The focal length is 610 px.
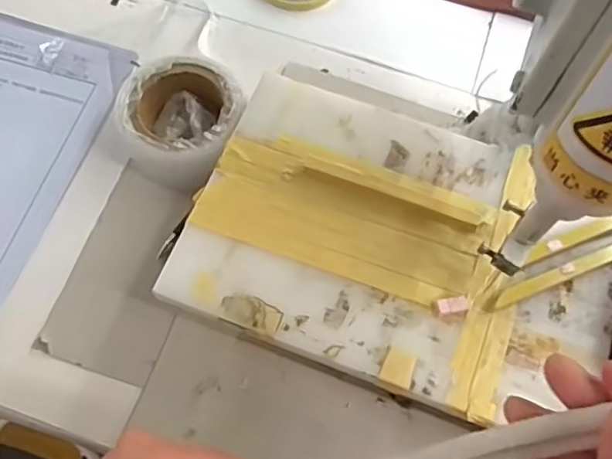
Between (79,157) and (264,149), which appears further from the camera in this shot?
(79,157)

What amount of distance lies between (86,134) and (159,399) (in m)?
0.236

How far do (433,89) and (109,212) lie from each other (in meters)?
0.308

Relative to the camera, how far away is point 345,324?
405 mm

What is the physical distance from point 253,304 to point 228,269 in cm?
3.1

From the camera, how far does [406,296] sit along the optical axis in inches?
16.31

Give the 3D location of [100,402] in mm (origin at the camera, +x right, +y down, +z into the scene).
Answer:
(-148, 125, 439)

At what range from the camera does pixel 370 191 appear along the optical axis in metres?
0.438

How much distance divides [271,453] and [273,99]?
26.3cm

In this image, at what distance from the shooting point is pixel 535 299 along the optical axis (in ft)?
1.355

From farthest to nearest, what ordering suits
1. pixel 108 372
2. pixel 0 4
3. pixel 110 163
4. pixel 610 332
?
pixel 0 4 > pixel 110 163 > pixel 108 372 > pixel 610 332

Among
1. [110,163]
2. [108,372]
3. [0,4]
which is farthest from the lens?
[0,4]

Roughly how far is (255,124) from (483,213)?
0.597ft

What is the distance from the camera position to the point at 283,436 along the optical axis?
43.5 centimetres

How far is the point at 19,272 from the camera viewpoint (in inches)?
18.69

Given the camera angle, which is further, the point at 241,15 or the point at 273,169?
the point at 241,15

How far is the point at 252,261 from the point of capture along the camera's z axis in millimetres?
421

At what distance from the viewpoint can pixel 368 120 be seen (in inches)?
18.48

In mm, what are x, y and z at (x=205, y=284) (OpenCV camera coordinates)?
(-68, 37, 412)

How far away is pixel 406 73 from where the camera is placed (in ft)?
1.866

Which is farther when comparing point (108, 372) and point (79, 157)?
point (79, 157)

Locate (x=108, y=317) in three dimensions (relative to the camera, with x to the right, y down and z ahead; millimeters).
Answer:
(-150, 67, 462)

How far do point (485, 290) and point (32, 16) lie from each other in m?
0.477
